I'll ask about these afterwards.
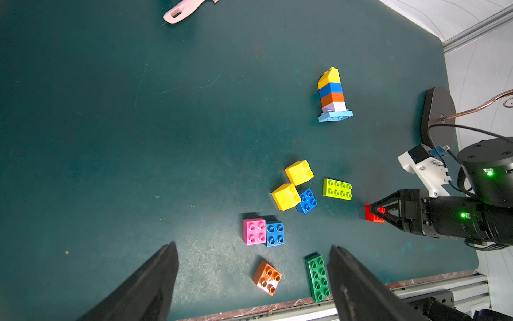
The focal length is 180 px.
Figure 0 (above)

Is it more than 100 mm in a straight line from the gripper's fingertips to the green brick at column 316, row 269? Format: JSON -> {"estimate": true}
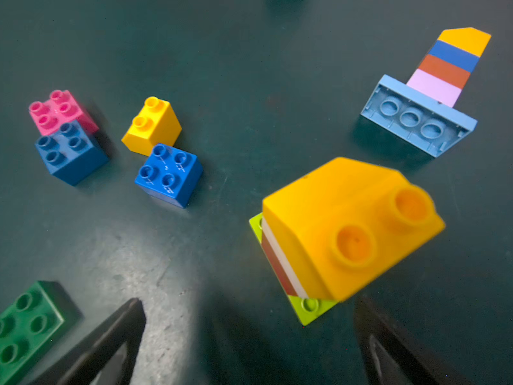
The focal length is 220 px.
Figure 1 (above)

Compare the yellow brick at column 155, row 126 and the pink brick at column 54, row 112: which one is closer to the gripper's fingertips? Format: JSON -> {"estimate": "yellow brick"}
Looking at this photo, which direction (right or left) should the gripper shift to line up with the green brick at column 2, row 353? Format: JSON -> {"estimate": "left"}
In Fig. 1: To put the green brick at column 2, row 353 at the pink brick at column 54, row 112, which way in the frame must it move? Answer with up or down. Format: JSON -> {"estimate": "up"}
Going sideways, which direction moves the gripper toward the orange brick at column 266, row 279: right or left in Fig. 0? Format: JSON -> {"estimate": "right"}
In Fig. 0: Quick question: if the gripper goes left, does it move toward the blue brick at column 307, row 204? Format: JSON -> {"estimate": false}
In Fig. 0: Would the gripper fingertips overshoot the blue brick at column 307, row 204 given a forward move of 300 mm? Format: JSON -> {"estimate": true}
